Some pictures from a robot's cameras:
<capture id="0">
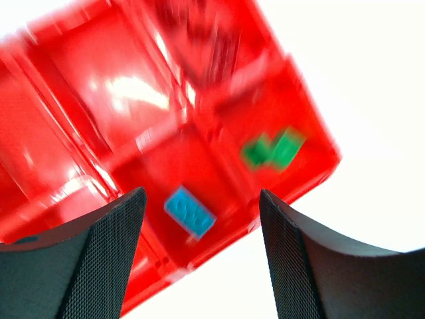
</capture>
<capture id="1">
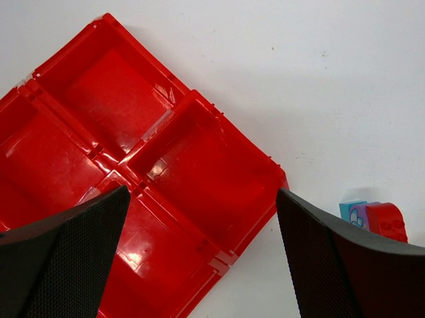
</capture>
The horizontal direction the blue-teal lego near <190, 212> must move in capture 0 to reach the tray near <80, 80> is left.
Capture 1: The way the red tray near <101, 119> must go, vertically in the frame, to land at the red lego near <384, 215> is down.
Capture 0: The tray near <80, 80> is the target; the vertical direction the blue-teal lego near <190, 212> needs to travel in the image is up.
